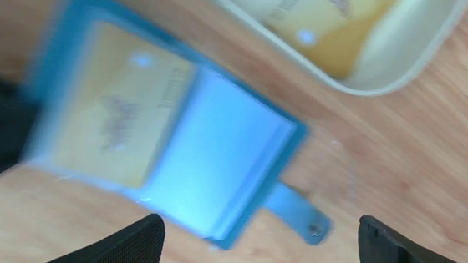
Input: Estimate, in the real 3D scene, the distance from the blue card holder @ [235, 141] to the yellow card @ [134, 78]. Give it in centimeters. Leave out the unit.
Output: 6.8
